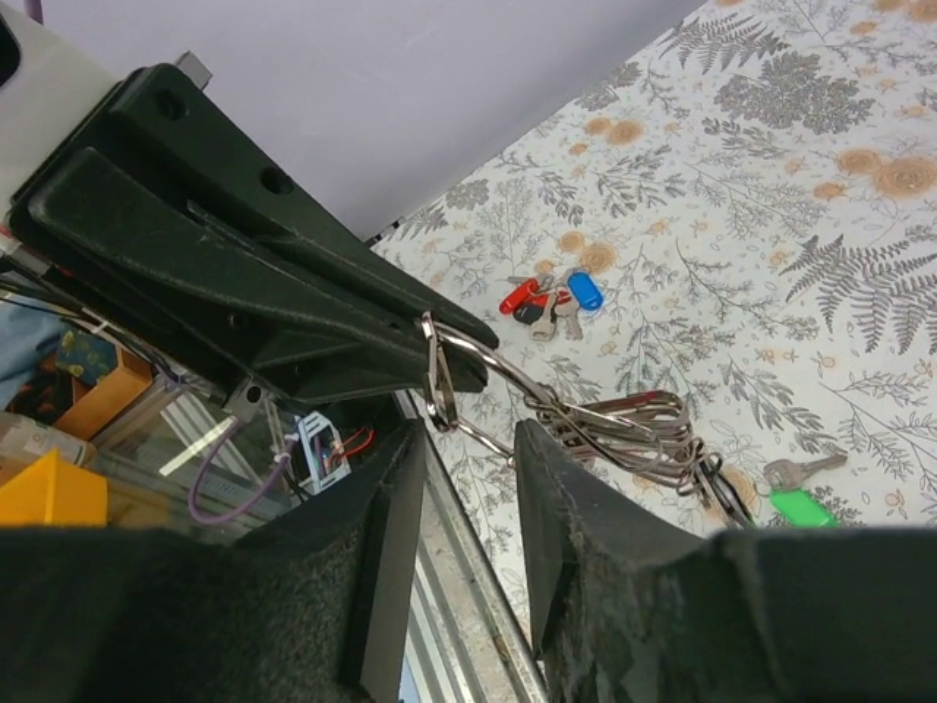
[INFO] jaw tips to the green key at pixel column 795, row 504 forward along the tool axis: 91 millimetres.
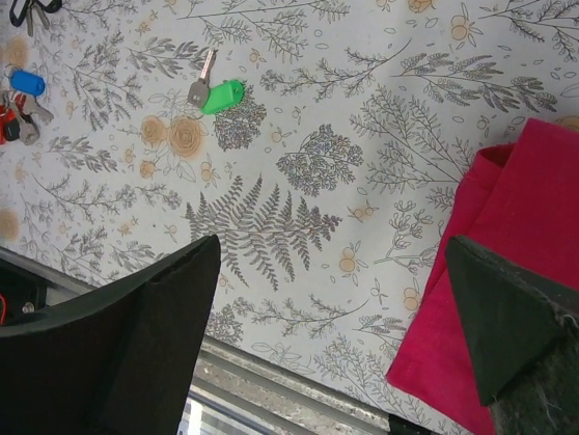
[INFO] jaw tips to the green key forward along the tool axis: 211 millimetres.
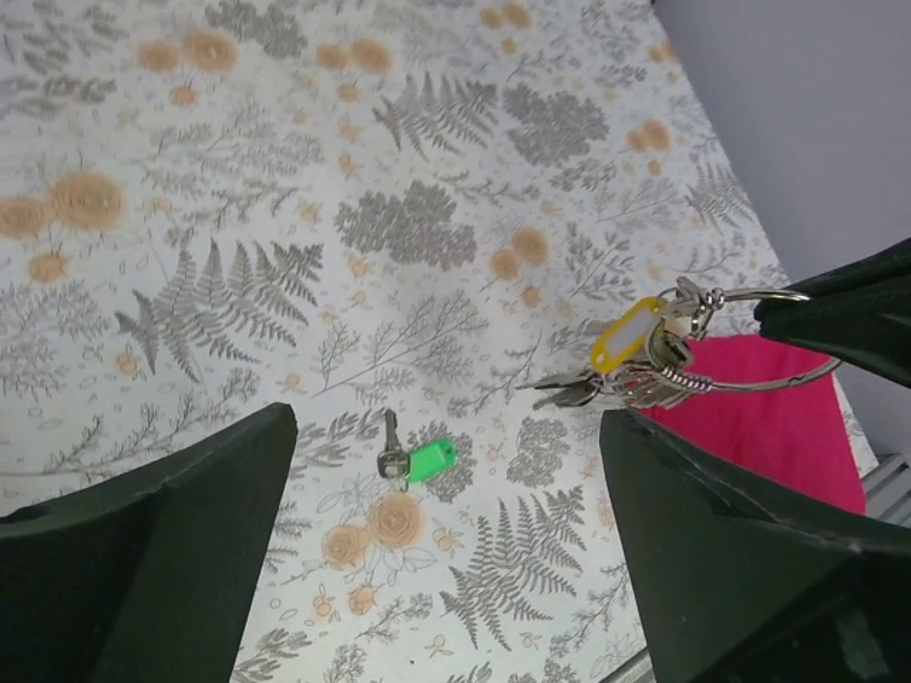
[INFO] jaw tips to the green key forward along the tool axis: 131 millimetres.
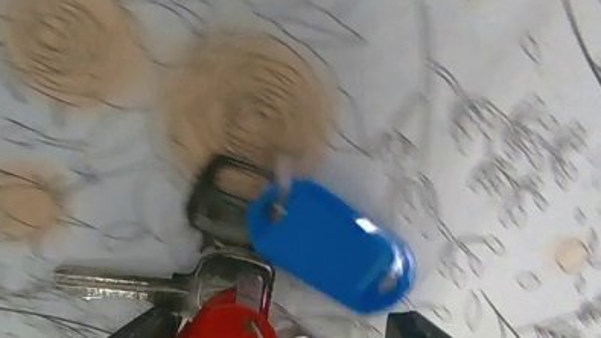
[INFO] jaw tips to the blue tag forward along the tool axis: 10 millimetres.
